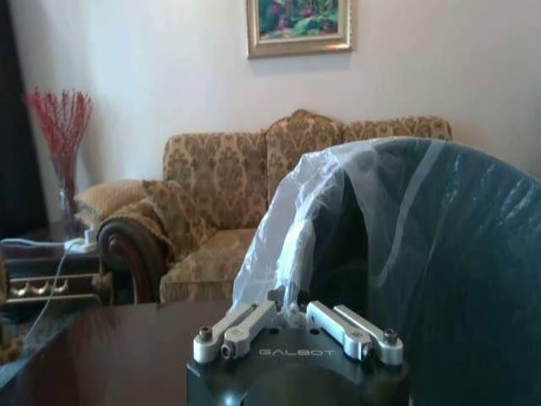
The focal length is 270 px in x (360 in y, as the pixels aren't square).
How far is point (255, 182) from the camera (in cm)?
195.0
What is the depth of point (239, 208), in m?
1.932
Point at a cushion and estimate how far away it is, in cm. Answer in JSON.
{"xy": [204, 277], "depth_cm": 137.1}
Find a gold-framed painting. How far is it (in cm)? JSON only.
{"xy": [284, 27], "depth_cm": 210.3}
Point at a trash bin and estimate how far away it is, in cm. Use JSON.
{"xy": [412, 232], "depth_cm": 25.3}
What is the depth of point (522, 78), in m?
2.125
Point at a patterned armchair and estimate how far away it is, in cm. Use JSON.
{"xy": [183, 238], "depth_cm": 154.4}
